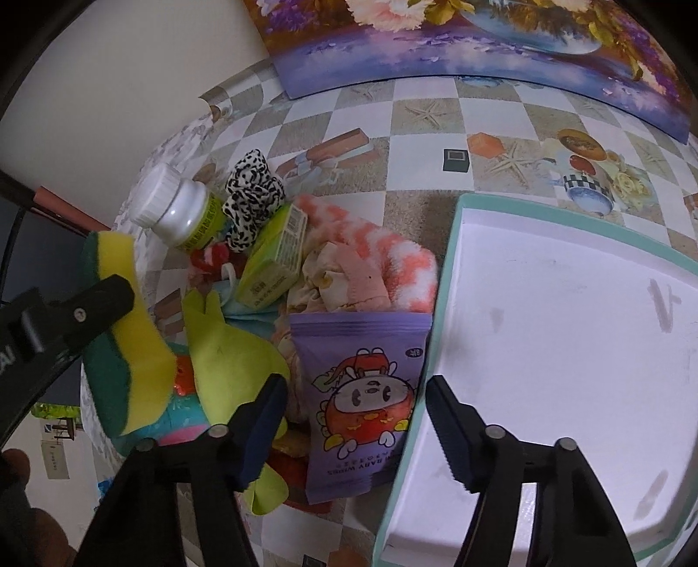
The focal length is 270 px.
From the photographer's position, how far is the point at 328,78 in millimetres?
233

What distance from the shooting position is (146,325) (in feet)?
0.292

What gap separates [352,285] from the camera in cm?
12.9

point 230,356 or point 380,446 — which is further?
point 230,356

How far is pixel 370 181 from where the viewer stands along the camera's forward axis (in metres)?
0.194

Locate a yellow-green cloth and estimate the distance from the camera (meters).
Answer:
(227,353), 0.158 meters

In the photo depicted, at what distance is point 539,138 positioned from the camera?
15.3cm

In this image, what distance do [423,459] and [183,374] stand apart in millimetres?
175

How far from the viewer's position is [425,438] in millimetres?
139

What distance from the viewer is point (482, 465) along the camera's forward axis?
62mm

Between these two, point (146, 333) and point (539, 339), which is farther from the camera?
point (539, 339)

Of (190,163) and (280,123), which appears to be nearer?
(280,123)

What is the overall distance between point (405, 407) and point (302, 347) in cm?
5.4

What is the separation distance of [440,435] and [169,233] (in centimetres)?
21.5

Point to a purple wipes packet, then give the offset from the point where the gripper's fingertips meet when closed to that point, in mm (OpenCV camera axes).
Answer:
[361, 392], offset (2, -1, -22)

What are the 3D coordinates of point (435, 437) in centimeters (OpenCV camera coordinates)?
(4.7, 7.6, 13.7)

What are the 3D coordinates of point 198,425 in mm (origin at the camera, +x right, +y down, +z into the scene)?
(-119, 90, 165)

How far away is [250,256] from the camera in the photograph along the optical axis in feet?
0.562

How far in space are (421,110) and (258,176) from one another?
0.532 feet
